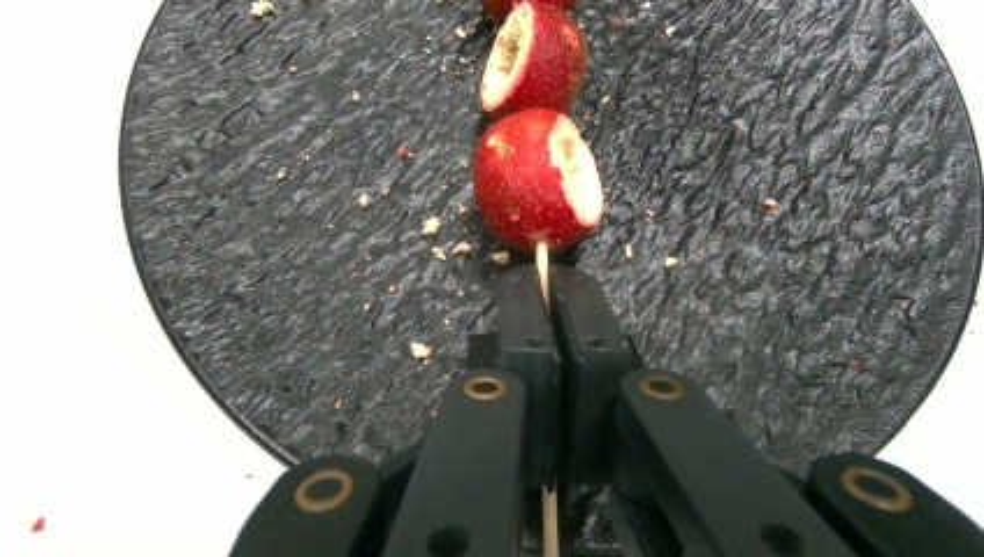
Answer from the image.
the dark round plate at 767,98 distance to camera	141 mm
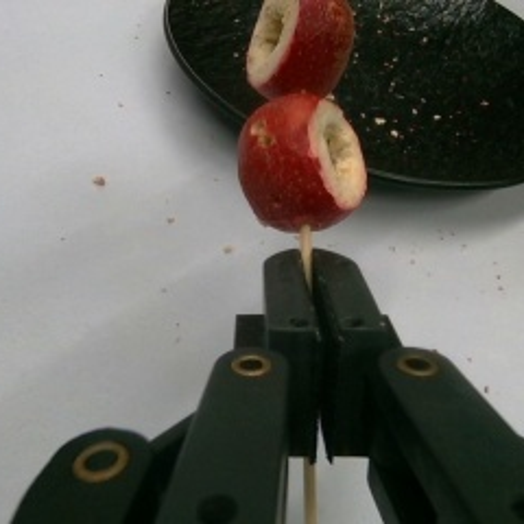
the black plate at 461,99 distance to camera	235 mm
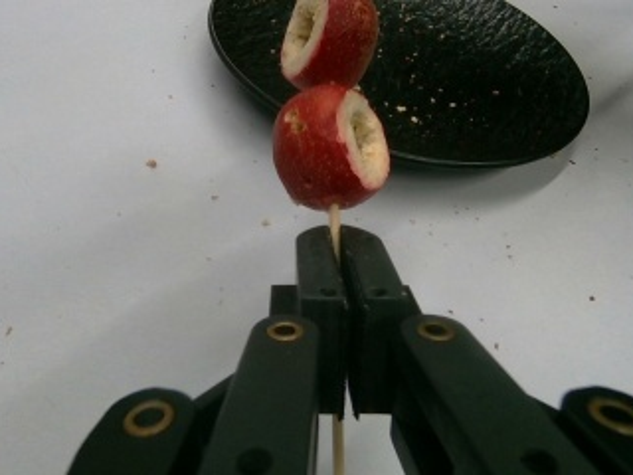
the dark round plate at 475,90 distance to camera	237 mm
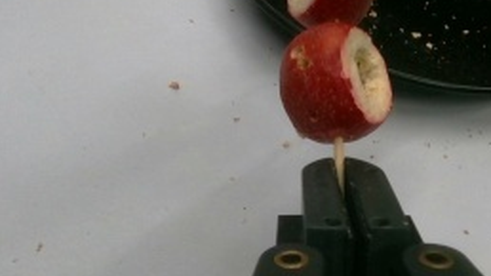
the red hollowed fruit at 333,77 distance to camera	82 mm
